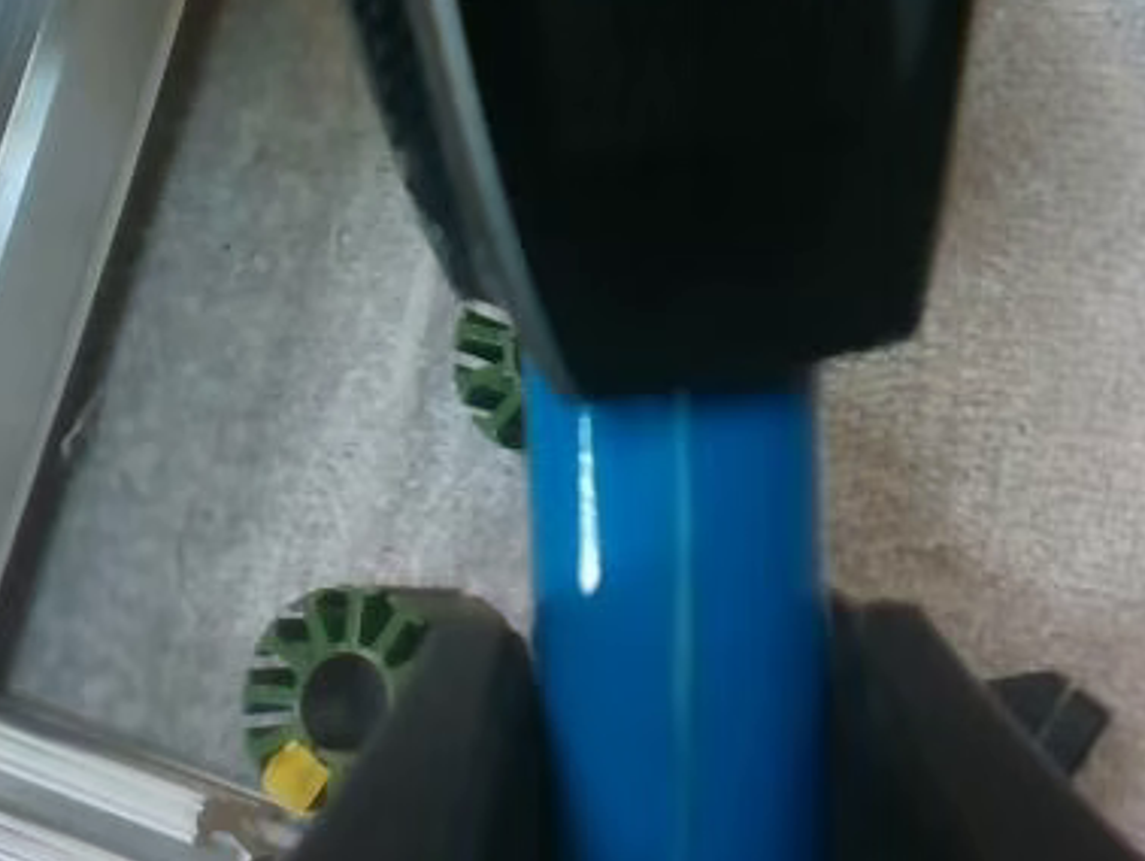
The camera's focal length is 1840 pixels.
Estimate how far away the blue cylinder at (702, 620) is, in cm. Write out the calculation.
Actual size ≈ 1.4 cm
Edge pixels: (537, 625), (819, 617)
Size in pixels = √((819 - 537)² + (625 - 617)²) = 282 px
Depth = focal length · actual size / size in pixels = 1840 · 1.4 / 282 = 9.1 cm
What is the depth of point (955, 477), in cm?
32.8
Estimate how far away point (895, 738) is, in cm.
7.9
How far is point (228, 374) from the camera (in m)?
0.379
